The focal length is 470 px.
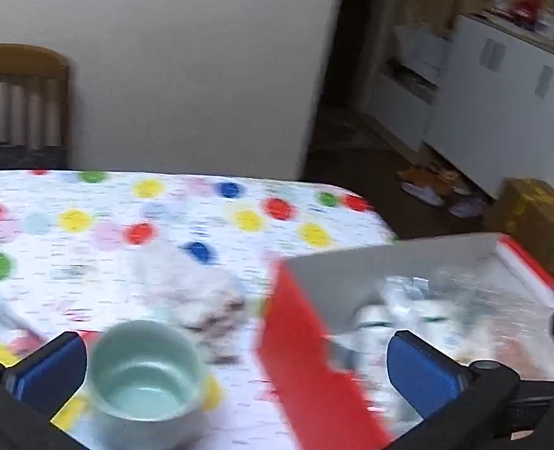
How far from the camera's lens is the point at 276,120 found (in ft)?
4.664

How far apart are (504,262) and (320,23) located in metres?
1.029

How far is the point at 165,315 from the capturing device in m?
0.415

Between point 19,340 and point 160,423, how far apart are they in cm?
15.1

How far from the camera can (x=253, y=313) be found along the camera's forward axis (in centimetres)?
46.3

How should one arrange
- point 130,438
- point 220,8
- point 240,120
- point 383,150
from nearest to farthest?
1. point 130,438
2. point 220,8
3. point 240,120
4. point 383,150

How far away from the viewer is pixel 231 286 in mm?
452

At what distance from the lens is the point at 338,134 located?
2.884 meters

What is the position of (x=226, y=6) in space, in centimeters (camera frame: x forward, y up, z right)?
(116.7, 58.1, -12.6)

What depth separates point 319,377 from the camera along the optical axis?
31.2 centimetres

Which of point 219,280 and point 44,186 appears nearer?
point 219,280

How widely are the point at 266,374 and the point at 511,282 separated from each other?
27.8cm

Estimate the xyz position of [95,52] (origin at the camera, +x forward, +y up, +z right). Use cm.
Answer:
(111.3, 44.9, -46.5)

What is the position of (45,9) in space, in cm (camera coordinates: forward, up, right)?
(99.4, 54.2, -56.7)

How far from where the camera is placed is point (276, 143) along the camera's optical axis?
1.469 m

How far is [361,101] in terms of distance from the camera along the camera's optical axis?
10.507 ft

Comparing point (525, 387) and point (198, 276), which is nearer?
point (525, 387)

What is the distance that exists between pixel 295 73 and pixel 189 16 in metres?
0.363

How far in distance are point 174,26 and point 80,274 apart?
2.964ft

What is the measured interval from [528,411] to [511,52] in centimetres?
236.9

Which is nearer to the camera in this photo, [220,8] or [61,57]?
[61,57]

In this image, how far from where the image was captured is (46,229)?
49.8 cm

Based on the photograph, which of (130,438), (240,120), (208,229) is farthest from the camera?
(240,120)
